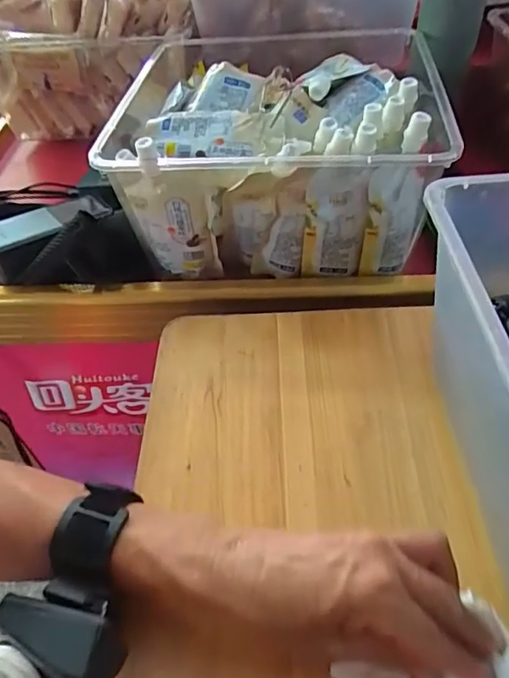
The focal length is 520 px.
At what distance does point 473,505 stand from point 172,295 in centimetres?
31.2

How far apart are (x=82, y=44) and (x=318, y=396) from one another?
20.64 inches

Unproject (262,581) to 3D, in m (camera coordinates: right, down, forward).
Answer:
(0.004, 0.116, 0.248)

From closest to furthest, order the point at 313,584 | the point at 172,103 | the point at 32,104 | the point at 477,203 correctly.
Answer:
the point at 313,584 → the point at 477,203 → the point at 172,103 → the point at 32,104

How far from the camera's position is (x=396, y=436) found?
36.7cm

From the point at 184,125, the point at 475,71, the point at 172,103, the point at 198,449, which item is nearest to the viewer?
the point at 198,449

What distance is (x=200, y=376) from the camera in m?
0.416

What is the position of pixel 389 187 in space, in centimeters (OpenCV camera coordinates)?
(11.1, -12.4, 42.5)

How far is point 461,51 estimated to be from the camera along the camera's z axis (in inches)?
23.00

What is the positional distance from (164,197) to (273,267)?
0.120m

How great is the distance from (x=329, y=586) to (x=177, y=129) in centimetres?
40.3

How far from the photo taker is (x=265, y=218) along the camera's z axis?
47.3 cm

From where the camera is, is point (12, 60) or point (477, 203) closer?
point (477, 203)

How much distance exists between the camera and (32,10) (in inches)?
25.83

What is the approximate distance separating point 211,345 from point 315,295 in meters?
0.113

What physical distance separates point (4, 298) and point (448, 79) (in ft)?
1.817

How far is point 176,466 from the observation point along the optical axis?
366 mm

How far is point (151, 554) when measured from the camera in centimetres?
26.0

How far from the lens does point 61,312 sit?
20.21 inches

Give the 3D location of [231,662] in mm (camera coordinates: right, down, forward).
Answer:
(-13, 178, 283)

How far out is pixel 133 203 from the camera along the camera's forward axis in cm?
46.7

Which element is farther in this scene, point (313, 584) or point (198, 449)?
point (198, 449)

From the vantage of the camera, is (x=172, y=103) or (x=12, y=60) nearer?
(x=172, y=103)
